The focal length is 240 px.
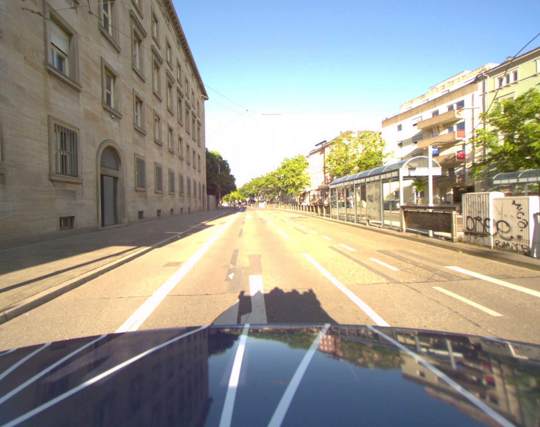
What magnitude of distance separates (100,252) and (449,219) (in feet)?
36.3

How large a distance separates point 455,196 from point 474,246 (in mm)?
36600

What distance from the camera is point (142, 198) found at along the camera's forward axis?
51.7ft

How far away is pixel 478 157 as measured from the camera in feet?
103

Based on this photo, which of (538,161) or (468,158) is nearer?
(538,161)

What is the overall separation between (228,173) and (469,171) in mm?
48410

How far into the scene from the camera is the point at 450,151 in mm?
34305

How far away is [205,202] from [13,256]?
3410 centimetres

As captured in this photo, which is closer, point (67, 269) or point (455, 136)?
point (67, 269)

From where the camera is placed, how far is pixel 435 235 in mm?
10119

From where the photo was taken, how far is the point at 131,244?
29.3 feet

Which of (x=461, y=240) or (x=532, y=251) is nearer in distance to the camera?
(x=532, y=251)

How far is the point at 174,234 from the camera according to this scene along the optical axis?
39.5ft

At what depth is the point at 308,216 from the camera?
902 inches

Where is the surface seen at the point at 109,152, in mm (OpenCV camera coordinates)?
(-8920, -3384, 12180)

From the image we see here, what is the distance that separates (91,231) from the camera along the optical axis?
10.4 meters

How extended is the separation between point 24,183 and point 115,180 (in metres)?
6.11

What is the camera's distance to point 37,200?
7572 millimetres

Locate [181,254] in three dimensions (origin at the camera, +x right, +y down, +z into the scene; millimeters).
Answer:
(-3020, 1365, 7754)

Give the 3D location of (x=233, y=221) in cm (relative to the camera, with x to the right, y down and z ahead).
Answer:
(-327, 66, 2030)

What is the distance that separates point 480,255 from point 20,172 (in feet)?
45.0

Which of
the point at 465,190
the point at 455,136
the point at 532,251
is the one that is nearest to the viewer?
the point at 532,251

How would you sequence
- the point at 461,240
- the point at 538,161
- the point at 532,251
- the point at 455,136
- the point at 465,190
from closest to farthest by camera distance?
the point at 532,251 < the point at 461,240 < the point at 538,161 < the point at 455,136 < the point at 465,190
